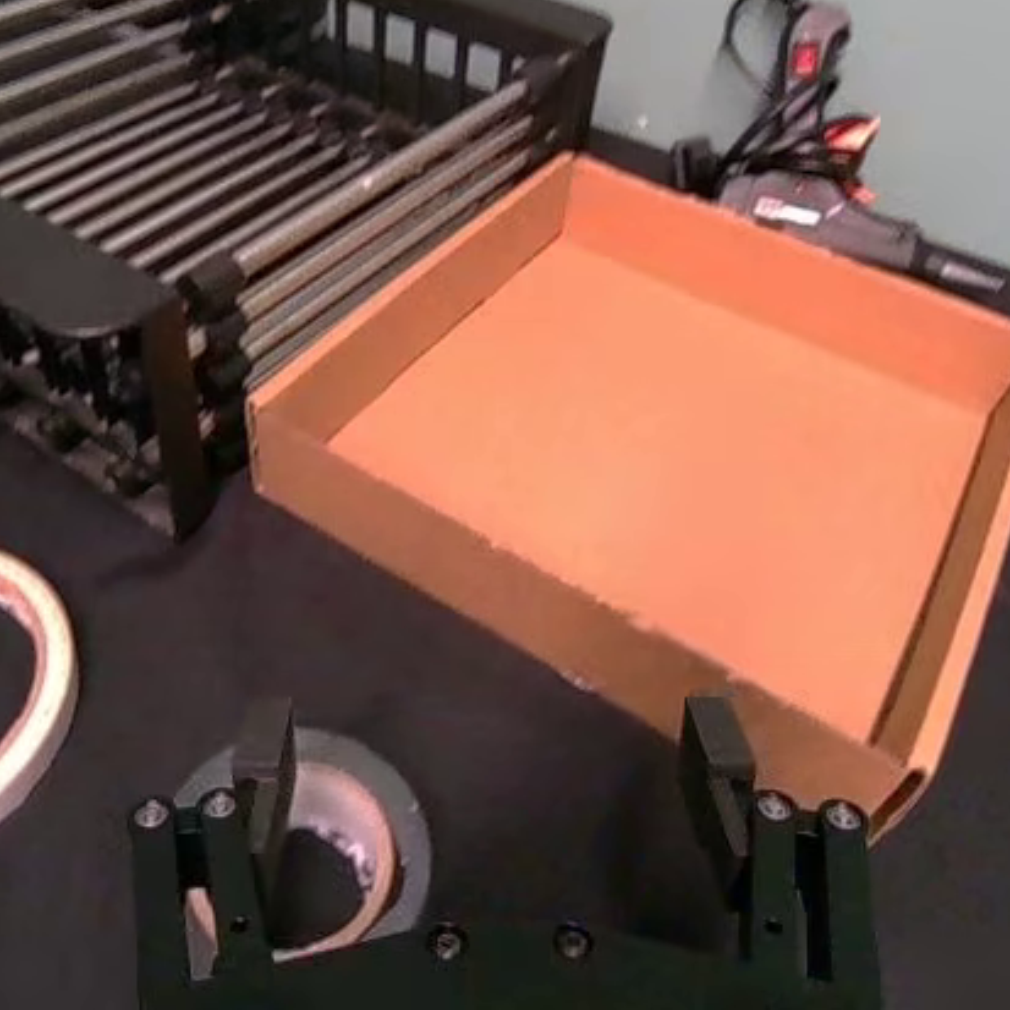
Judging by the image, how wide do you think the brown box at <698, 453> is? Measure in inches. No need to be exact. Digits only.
8
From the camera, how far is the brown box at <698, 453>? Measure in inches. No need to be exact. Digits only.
13
